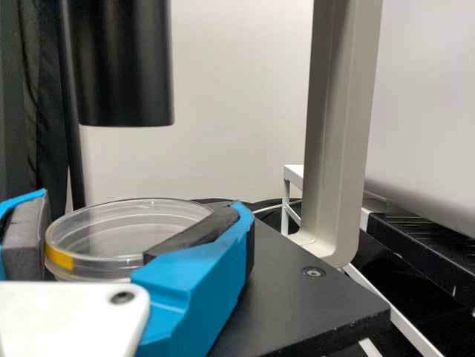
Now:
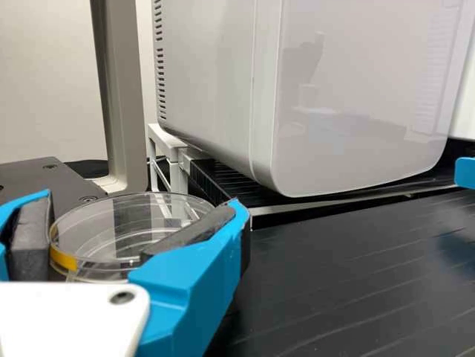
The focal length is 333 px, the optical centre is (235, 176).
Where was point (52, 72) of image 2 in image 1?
[192, 111]
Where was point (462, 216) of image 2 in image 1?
out of view
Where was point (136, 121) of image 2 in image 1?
[358, 166]
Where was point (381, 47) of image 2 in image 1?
out of view
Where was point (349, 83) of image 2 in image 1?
out of view
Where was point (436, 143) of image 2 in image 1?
out of view
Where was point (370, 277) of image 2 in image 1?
out of view
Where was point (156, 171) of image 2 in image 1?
[288, 215]
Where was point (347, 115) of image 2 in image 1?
out of view
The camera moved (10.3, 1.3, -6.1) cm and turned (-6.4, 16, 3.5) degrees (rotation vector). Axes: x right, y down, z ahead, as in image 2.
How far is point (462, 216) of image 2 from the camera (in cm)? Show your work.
Match in image 1: out of view, so can't triangulate
Estimated depth ≈ 28.7 cm
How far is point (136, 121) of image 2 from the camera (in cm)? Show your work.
Match in image 1: (358, 166)
Lens distortion: small
Corrected for the turn = (358, 166) rotated by (6.4, -16, -3.5) degrees = (259, 126)
Shift in x = 259 - 136 = 123 px
Pixels from centre = 259 - 235 = 24 px
Depth = (focal length * move right - pixels from centre * move ahead) / shift = (333 * 10.3 - 24 * (-6.1)) / 123 = (3429.9 - (-146.4)) / 123 = 3576.3 / 123 = 29.1 cm
